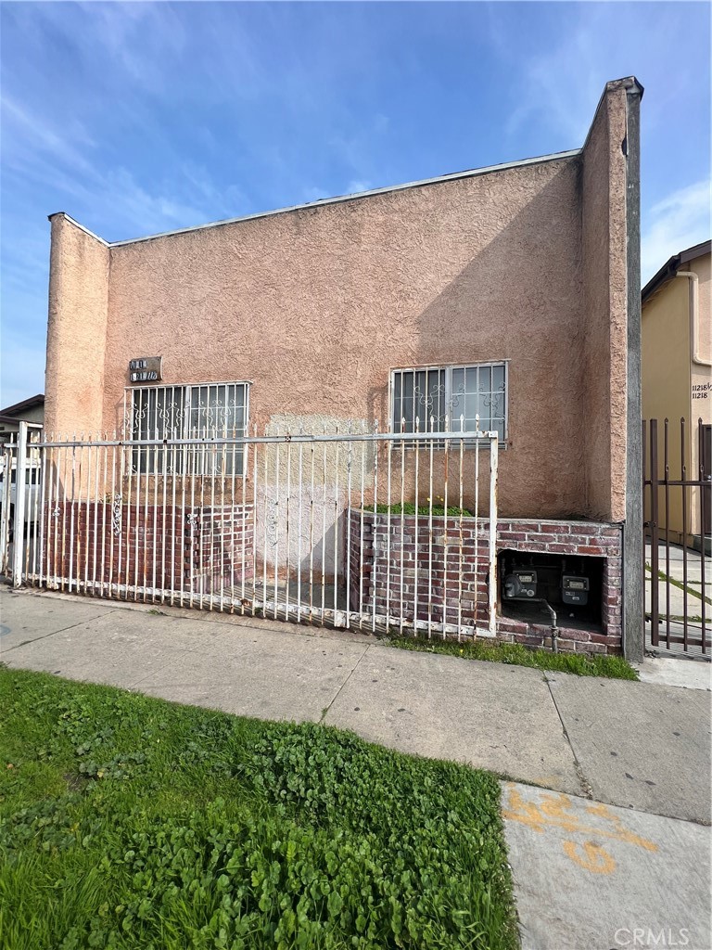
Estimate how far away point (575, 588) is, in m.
4.26
